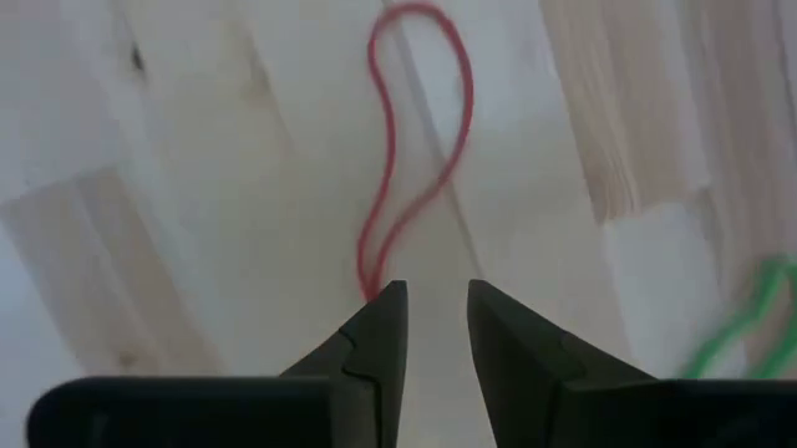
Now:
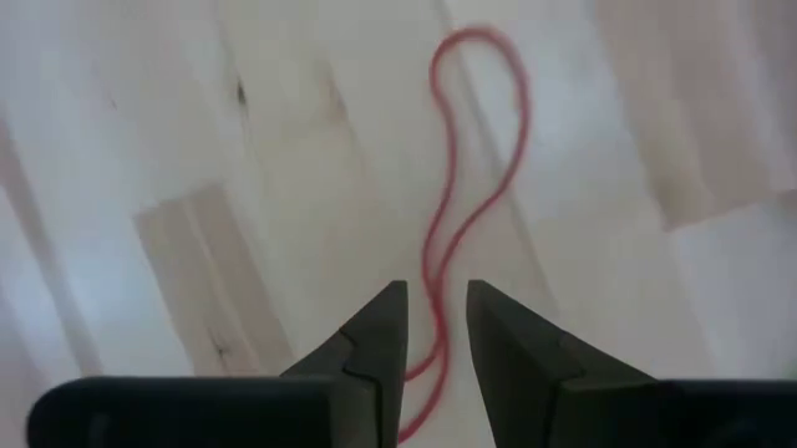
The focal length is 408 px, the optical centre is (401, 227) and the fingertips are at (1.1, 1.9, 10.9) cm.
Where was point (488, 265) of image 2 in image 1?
[425, 259]
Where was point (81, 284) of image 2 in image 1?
out of view
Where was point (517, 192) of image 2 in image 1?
[458, 186]
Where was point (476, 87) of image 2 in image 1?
[417, 67]
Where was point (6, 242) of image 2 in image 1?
out of view
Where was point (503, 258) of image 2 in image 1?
[442, 251]
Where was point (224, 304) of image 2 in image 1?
[124, 306]
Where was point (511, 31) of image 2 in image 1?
[453, 9]
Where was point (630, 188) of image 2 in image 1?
[566, 181]
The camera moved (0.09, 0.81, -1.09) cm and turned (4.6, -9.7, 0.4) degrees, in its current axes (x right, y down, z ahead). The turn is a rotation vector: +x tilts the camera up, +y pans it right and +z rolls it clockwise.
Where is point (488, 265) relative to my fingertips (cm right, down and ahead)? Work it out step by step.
In image 1: (425, 259)
Lens distortion: small
With the camera's turn undone = (425, 259) rotated by (-4.6, 9.7, -0.4) degrees = (497, 293)
Shift in y = 293 - 265 = 28 px
Pixels from centre = 293 - 227 = 66 px
Depth = (focal length * move down - pixels from centre * move ahead) / shift = (408 * 0.81 - 66 * (-1.09)) / 28 = (330.48 - (-71.94)) / 28 = 402.42 / 28 = 14.4 cm
Right of the camera = (x - centre x) * depth / focal length = (488 - 401) * 14.4 / 408 = 3.1 cm
Down from the camera = (y - centre y) * depth / focal length = (265 - 227) * 14.4 / 408 = 1.3 cm
From the fingertips = (right, down, depth) - fingertips = (3.1, 1.3, 14.4) - (1.1, 1.9, 10.9) = (2.0, -0.6, 3.5) cm
Between the fingers? no
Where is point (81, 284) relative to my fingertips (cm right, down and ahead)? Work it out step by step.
In image 1: out of view, so can't triangulate
Estimated depth: about 15.4 cm
Right of the camera: about -12.3 cm
Down from the camera: about 2.2 cm
From the fingertips = (right, down, depth) - fingertips = (-12.3, 2.2, 15.4) - (1.1, 1.9, 10.9) = (-13.4, 0.3, 4.5) cm
Between the fingers? no
